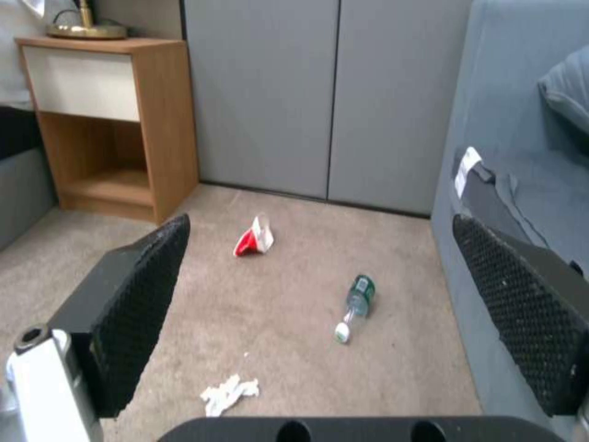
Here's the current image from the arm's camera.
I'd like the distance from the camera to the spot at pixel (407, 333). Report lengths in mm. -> Roughly 711 millimetres from the viewpoint.
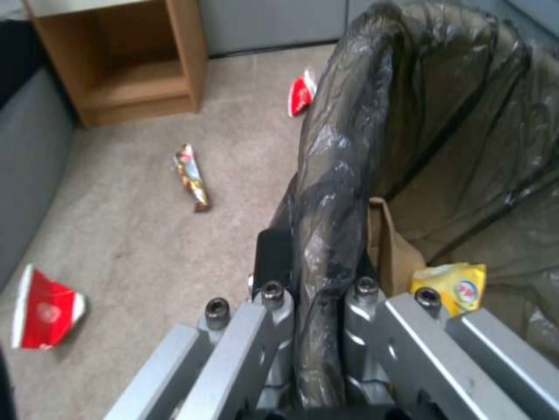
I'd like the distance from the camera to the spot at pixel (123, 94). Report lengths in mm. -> Roughly 954 millimetres from the viewpoint.
